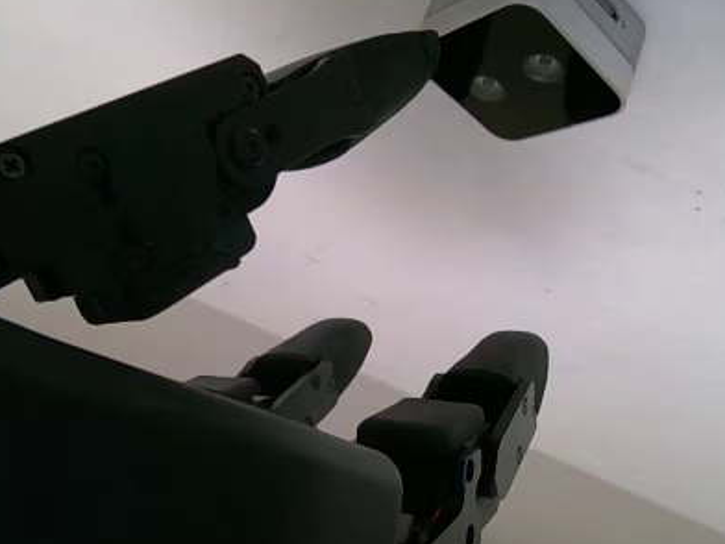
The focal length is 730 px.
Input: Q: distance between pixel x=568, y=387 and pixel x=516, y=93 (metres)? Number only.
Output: 0.301
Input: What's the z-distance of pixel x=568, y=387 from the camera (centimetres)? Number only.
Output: 44.6
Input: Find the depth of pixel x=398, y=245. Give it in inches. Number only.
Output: 13.7
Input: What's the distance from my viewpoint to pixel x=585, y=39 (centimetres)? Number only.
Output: 16.2
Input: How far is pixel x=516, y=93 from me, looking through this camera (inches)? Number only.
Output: 7.2
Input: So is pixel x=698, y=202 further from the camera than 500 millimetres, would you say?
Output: No.
